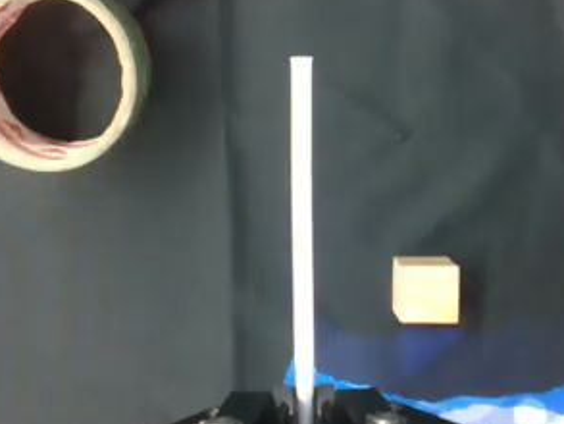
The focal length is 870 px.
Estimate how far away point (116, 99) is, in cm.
45.7
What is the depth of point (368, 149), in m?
0.464
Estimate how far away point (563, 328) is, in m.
0.471
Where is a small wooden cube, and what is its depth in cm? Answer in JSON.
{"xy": [422, 276], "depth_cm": 44.1}
